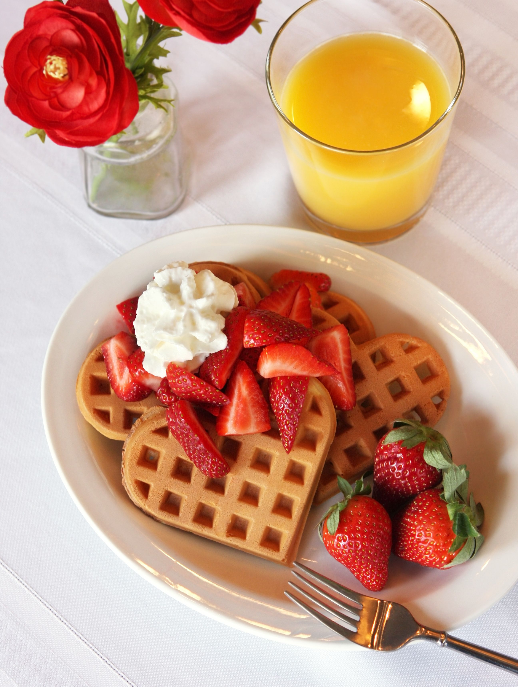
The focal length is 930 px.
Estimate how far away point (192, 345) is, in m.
0.350
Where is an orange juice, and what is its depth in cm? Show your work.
Location: (363, 122)
Opposite edges: (360, 231), (370, 33)
Apparent span = √((370 − 360)² + (231 − 33)²) = 198 px
Real span ≈ 7.8 cm
Distance from the camera = focal length × real span ÷ apparent span = 930 × 7.8 ÷ 198 = 36.6 cm
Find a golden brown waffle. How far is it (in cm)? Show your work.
Location: (242, 492)
Opposite edges: (124, 484), (318, 477)
Apparent span = √((318 − 124)² + (484 − 477)²) = 194 px
Real span ≈ 7.4 cm
Distance from the camera = focal length × real span ÷ apparent span = 930 × 7.4 ÷ 194 = 35.5 cm
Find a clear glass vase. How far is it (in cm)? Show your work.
Location: (140, 166)
Opposite edges: (107, 213), (177, 94)
Apparent span = √((177 − 107)² + (213 − 94)²) = 138 px
Real span ≈ 6.2 cm
Distance from the camera = focal length × real span ÷ apparent span = 930 × 6.2 ÷ 138 = 41.8 cm
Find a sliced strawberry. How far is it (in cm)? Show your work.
Location: (340, 361)
Opposite edges: (328, 329), (346, 409)
Apparent span = √((346 − 328)² + (409 − 329)²) = 82 px
Real span ≈ 3.2 cm
Distance from the camera = focal length × real span ÷ apparent span = 930 × 3.2 ÷ 82 = 36.3 cm
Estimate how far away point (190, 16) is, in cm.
29.1
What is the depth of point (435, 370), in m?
0.362
